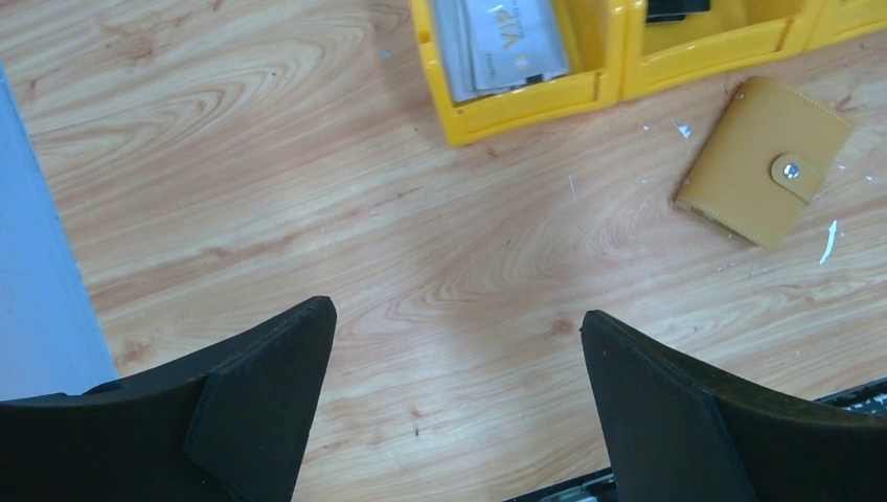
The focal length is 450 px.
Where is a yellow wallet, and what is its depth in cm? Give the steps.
Pixel: (780, 135)
Edge pixels: (727, 226), (805, 94)
Span in pixels = sqrt((805 - 727)**2 + (226 - 94)**2) = 153 px
Actual span ~ 10.4 cm
Distance from the camera = focal length * actual span / span in pixels = 450 * 10.4 / 153 = 30.6 cm
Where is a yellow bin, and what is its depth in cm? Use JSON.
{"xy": [583, 91], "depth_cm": 29.8}
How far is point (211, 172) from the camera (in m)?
0.348
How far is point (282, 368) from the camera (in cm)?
12.2
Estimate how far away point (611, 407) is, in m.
0.120
